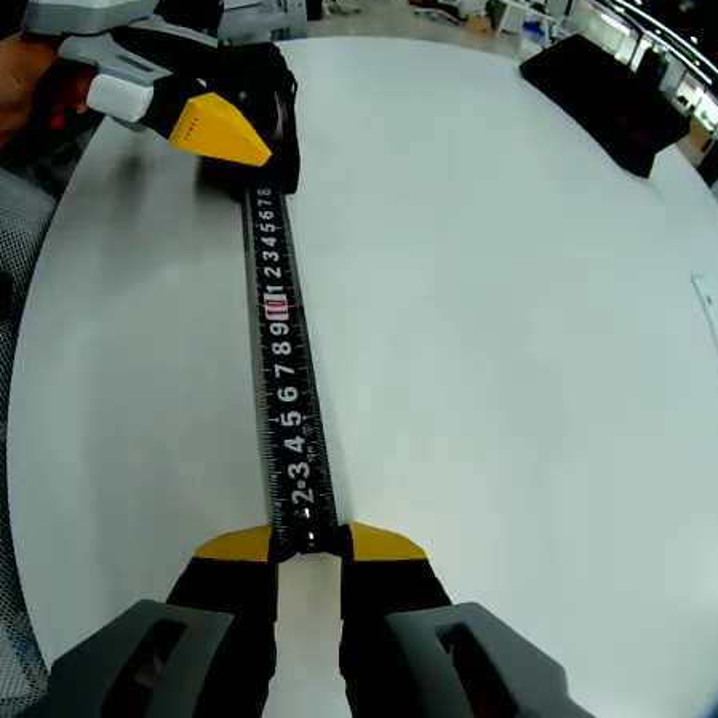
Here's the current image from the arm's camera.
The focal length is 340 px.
is the black tape measure thinner than 2 in across yes
